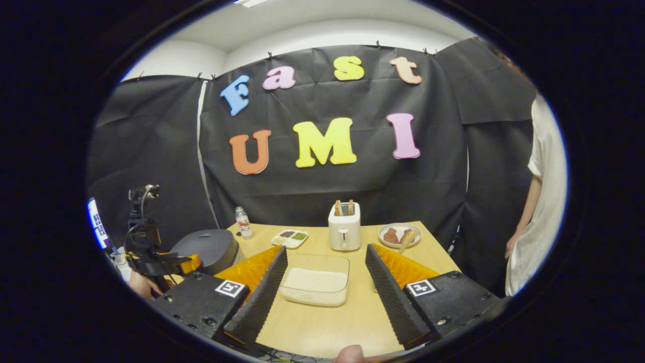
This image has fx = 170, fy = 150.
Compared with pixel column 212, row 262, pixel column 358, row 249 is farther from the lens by 332 millimetres.
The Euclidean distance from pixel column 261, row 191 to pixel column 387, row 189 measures 769 millimetres.
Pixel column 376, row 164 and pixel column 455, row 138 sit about 604 millimetres from each other.
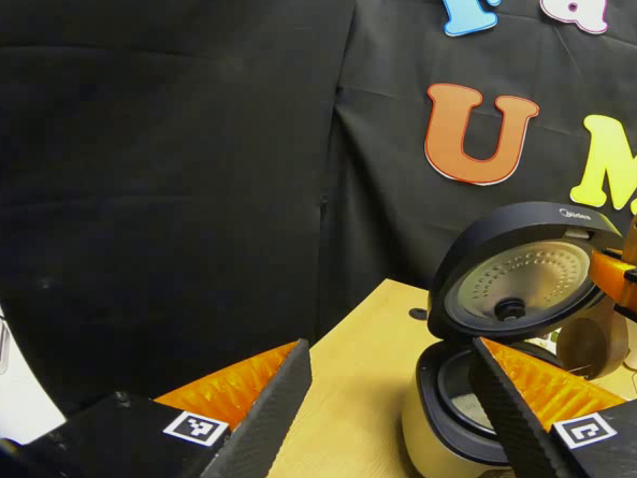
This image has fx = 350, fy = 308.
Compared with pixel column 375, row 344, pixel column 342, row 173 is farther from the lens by 371 millimetres.
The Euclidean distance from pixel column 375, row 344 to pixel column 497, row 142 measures 654 millimetres.
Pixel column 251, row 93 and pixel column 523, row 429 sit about 831 millimetres from each other.
